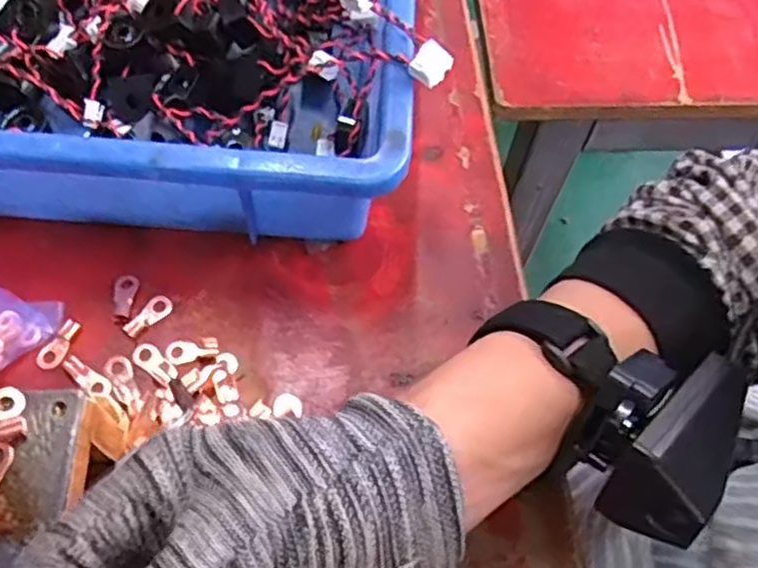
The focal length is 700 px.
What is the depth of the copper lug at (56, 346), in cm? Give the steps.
Endpoints: (80, 324), (40, 368)
Real size: about 2.8 cm
Size in pixels = sqrt((80 - 40)^2 + (368 - 324)^2) = 59 px
Distance = focal length * real size / size in pixels = 700 * 2.8 / 59 = 33.2 cm
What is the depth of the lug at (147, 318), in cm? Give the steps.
Endpoints: (123, 331), (170, 300)
Real size: about 2.7 cm
Size in pixels = sqrt((170 - 123)^2 + (331 - 300)^2) = 56 px
Distance = focal length * real size / size in pixels = 700 * 2.7 / 56 = 33.8 cm
